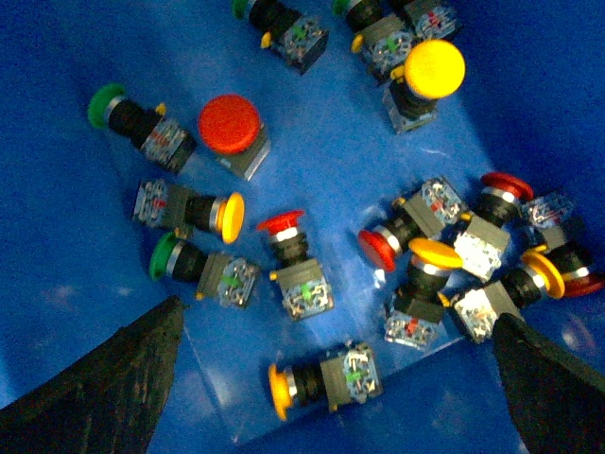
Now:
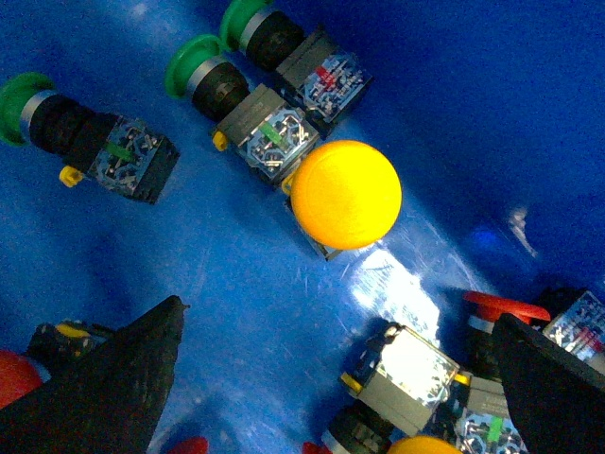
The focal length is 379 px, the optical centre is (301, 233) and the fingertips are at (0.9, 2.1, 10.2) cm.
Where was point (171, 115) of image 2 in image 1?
[327, 25]
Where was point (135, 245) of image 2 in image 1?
[282, 96]
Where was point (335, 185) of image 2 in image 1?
[427, 61]
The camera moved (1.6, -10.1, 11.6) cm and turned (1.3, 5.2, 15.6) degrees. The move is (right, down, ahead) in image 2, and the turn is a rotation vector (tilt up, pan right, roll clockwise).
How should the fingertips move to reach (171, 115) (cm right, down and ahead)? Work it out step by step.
Same point in image 1: (327, 25)
Lens distortion: small
With the camera's turn undone = (327, 25) rotated by (-1.3, -5.2, -15.6) degrees = (238, 40)
Disparity in y = 40 - 115 = -75 px
Pixels from centre = 40 - 233 = -193 px
Depth = (focal length * move down - pixels from centre * move ahead) / disparity = (379 * (-10.1) - (-193) * 11.6) / (-75) = (-3827.9 - (-2238.8)) / (-75) = -1589.1 / (-75) = 21.2 cm
Right of the camera = (x - centre x) * depth / focal length = (171 - 301) * 21.2 / 379 = -7.3 cm
Down from the camera = (y - centre y) * depth / focal length = (115 - 233) * 21.2 / 379 = -6.6 cm
From the fingertips = (right, down, depth) - fingertips = (-7.3, -6.6, 21.2) - (0.9, 2.1, 10.2) = (-8.2, -8.7, 11.0) cm
Between the fingers? no
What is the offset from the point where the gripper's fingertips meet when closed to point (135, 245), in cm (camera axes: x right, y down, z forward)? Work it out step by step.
Same point in image 1: (282, 96)
Lens distortion: small
With the camera's turn undone = (282, 96) rotated by (-1.3, -5.2, -15.6) degrees = (213, 119)
Disparity in y = 119 - 245 = -126 px
Pixels from centre = 119 - 233 = -114 px
Depth = (focal length * move down - pixels from centre * move ahead) / disparity = (379 * (-10.1) - (-114) * 11.6) / (-126) = (-3827.9 - (-1322.4)) / (-126) = -2505.5 / (-126) = 19.9 cm
Right of the camera = (x - centre x) * depth / focal length = (135 - 301) * 19.9 / 379 = -8.7 cm
Down from the camera = (y - centre y) * depth / focal length = (245 - 233) * 19.9 / 379 = 0.6 cm
From the fingertips = (right, down, depth) - fingertips = (-8.7, 0.6, 19.9) - (0.9, 2.1, 10.2) = (-9.6, -1.5, 9.7) cm
Between the fingers? no
